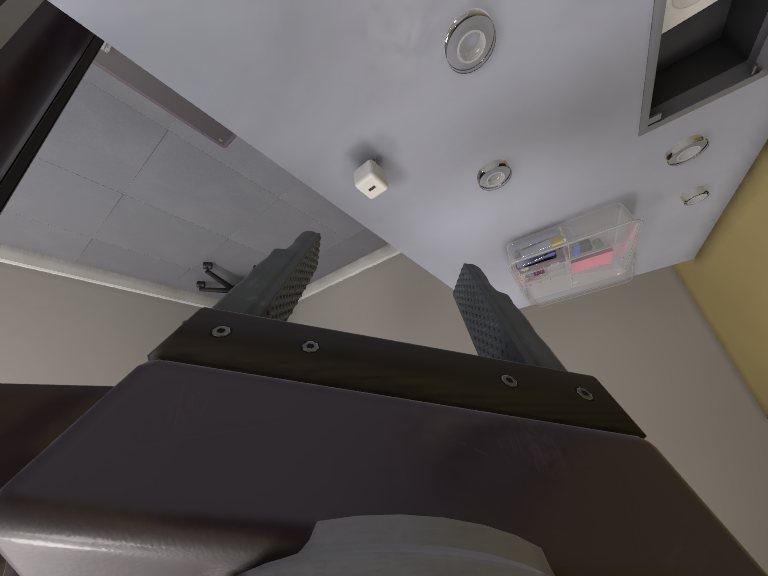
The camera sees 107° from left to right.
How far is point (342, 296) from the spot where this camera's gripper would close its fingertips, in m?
1.94

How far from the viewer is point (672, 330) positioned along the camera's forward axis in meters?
1.02

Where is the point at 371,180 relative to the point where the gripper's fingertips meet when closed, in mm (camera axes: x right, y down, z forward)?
(-21, -135, 211)

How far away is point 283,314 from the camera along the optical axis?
0.393 ft

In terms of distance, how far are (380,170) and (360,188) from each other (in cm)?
3.9

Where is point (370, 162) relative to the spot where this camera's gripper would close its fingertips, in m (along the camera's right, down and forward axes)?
(-0.023, -0.161, 0.213)

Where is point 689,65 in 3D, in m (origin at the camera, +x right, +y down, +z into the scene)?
(0.447, -0.325, 0.417)

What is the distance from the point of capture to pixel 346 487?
0.04 metres

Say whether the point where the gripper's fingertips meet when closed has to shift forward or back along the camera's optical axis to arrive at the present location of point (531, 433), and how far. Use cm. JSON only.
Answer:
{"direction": "back", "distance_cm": 12.7}

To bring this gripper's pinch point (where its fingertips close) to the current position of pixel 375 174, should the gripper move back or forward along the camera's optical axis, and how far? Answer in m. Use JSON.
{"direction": "forward", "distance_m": 0.208}

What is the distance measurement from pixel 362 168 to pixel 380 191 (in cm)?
4.0

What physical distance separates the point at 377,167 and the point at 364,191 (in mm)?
38

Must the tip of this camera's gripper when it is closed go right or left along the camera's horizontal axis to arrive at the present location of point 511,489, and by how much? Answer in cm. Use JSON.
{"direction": "right", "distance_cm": 1.7}

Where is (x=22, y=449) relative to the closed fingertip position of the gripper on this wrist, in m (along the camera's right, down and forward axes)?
(-0.245, 0.123, 0.005)

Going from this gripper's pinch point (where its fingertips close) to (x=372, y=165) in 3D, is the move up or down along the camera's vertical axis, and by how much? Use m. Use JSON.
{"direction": "up", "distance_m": 0.155}

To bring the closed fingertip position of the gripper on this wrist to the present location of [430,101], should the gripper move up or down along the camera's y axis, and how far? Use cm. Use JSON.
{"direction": "up", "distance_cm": 22.0}

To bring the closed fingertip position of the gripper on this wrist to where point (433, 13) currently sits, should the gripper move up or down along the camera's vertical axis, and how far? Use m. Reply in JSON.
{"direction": "up", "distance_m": 0.256}

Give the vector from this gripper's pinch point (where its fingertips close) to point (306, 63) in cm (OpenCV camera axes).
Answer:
(-8.8, -22.8, 12.3)

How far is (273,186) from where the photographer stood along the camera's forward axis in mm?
1405

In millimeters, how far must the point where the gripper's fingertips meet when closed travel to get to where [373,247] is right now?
1814
